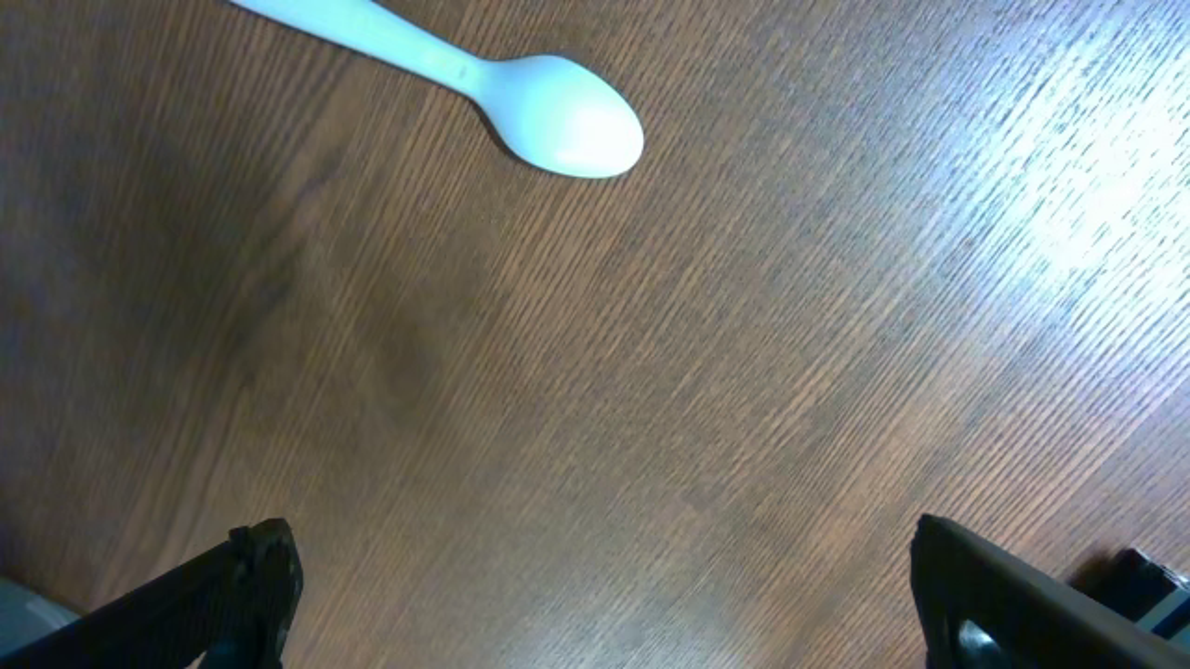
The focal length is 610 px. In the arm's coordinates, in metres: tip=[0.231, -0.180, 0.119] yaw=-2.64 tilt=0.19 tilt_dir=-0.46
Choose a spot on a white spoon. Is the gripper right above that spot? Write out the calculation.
White spoon: at (560, 114)
Where the gripper would land: (631, 335)
Error right in the image ≈ -0.023 m
Error up in the image ≈ 0.075 m
Image right, in the arm's axes = (cos(yaw), sin(yaw)) = (cos(-2.64), sin(-2.64)) = (-0.877, -0.481)
Image up, in the arm's axes = (-sin(yaw), cos(yaw)) = (0.481, -0.877)
Move = error right × image right + error up × image up = -0.023 × (-0.877, -0.481) + 0.075 × (0.481, -0.877) = (0.056, -0.055) m
Goal = tip + move = (0.231, -0.180) + (0.056, -0.055) = (0.287, -0.235) m
Distance to move = √(0.056² + (-0.055)²) = 0.078 m
Lined up (within 0.02 m)? 0.078 ≥ 0.02, so no
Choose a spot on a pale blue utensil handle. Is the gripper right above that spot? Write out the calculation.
Pale blue utensil handle: at (423, 52)
Where the gripper would land: (631, 335)
Error right in the image ≈ -0.068 m
Error up in the image ≈ 0.094 m
Image right, in the arm's axes = (cos(yaw), sin(yaw)) = (cos(-2.64), sin(-2.64)) = (-0.877, -0.481)
Image up, in the arm's axes = (-sin(yaw), cos(yaw)) = (0.481, -0.877)
Move = error right × image right + error up × image up = -0.068 × (-0.877, -0.481) + 0.094 × (0.481, -0.877) = (0.105, -0.050) m
Goal = tip + move = (0.231, -0.180) + (0.105, -0.050) = (0.336, -0.230) m
Distance to move = √(0.105² + (-0.050)²) = 0.116 m
Lined up (within 0.02 m)? 0.116 ≥ 0.02, so no
